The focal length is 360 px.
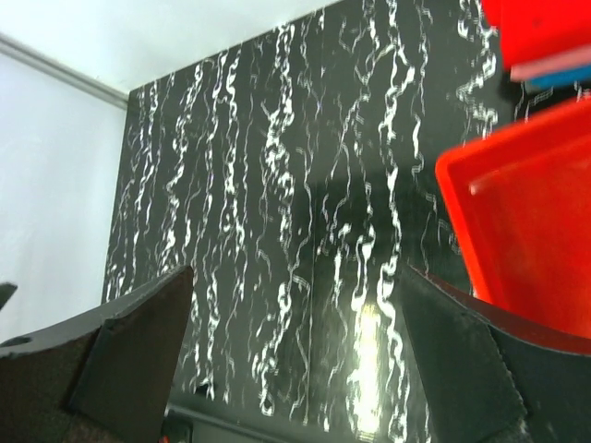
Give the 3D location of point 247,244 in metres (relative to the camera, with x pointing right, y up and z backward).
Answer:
(-0.094, -0.033, -0.651)

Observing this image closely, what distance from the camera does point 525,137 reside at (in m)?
0.381

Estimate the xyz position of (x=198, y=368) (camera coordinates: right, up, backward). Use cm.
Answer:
(-18.7, -26.4, -66.4)

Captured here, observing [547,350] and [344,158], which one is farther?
[344,158]

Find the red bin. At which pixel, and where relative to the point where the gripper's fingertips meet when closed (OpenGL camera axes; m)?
[452, 176], offset (0.179, 0.076, -0.266)

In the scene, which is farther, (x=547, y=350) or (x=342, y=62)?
(x=342, y=62)

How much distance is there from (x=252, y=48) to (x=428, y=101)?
1.311 feet

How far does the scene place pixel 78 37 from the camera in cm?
76.4

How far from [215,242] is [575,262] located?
1.814 ft

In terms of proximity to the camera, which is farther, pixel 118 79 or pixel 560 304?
pixel 118 79

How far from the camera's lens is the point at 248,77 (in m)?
0.723

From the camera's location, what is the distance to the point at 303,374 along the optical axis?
54.8cm

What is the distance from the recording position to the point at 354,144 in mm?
569

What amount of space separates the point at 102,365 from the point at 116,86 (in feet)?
3.437

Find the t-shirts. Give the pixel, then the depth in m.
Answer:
(540, 38), 0.350 m

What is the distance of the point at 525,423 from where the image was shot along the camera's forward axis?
69 mm

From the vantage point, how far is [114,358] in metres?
0.086

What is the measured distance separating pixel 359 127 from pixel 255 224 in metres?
0.244

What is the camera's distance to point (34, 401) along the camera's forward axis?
61 millimetres
